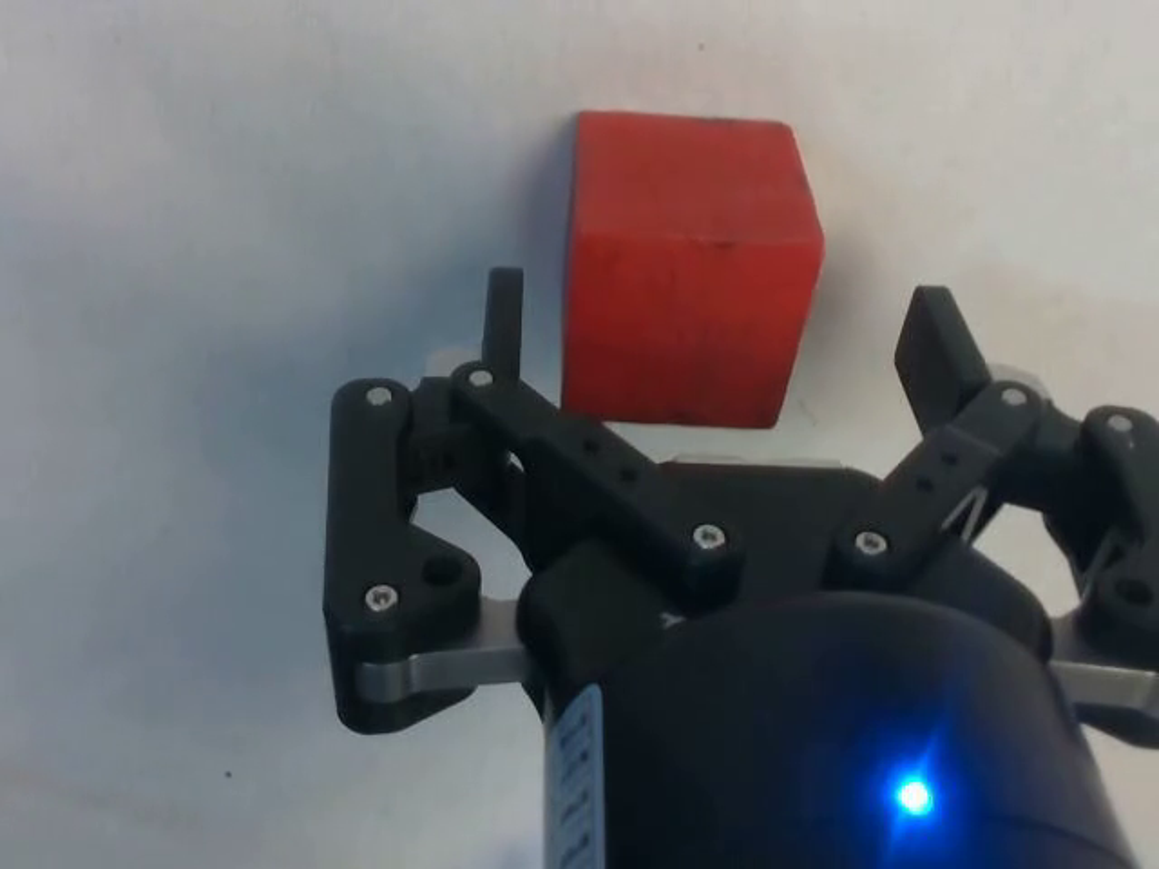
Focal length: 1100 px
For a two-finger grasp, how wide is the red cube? Approximately 4.9 cm
